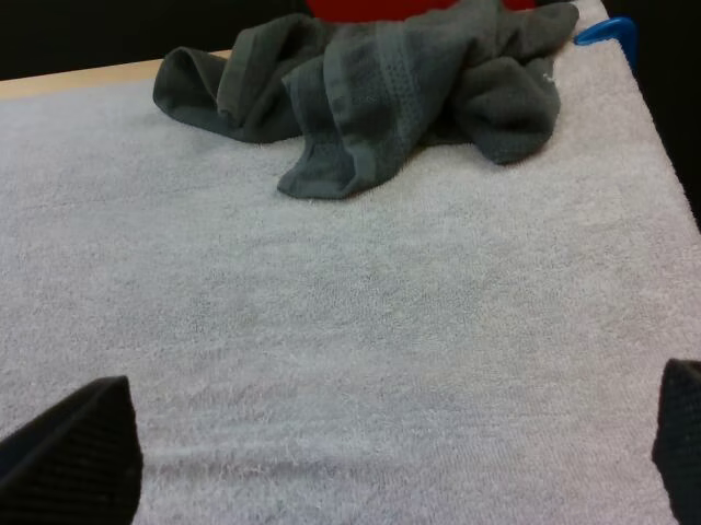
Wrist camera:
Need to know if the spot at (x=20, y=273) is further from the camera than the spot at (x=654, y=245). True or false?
true
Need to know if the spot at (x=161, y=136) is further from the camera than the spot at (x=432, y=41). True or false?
true
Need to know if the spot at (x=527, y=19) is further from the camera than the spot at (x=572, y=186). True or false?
true
